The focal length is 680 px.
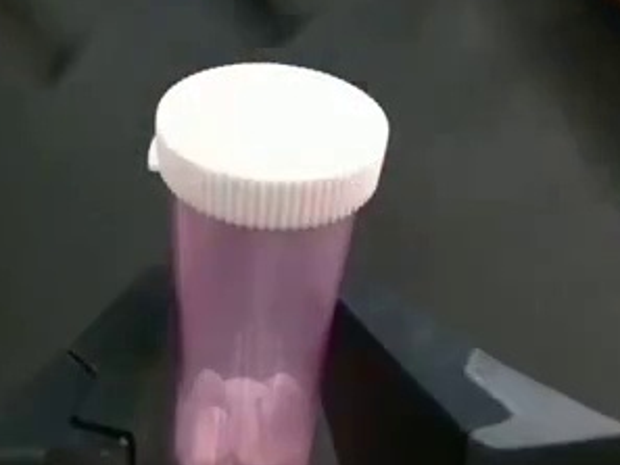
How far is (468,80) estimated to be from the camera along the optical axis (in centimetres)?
43.5

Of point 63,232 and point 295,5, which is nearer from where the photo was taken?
point 295,5

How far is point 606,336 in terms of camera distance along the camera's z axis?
37.3cm

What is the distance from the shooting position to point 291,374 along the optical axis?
89 millimetres

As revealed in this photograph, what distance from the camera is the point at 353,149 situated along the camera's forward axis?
75mm

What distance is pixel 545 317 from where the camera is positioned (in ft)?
1.237

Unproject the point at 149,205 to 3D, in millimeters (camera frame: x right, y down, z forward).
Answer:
(-99, -17, 411)

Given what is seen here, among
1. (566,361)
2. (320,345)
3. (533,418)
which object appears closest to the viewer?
(533,418)

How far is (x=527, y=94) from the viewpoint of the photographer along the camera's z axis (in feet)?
1.407

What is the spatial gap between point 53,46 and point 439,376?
82 mm

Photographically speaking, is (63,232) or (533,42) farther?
(533,42)

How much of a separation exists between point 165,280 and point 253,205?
32mm

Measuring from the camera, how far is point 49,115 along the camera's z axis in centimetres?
44.1

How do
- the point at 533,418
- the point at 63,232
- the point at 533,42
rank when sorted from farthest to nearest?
the point at 533,42, the point at 63,232, the point at 533,418

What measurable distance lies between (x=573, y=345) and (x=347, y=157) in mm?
330

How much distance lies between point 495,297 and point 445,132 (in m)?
0.103

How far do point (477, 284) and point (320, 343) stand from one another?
0.306 meters

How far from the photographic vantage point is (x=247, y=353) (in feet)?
0.278

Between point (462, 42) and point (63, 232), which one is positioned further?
point (462, 42)

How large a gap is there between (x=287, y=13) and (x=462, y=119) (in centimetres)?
30.3

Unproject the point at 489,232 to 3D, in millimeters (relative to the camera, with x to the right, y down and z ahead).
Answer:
(96, -1, 397)

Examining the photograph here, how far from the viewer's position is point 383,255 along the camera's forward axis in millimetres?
394

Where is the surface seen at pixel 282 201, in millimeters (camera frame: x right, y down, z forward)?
(-3, -3, 70)
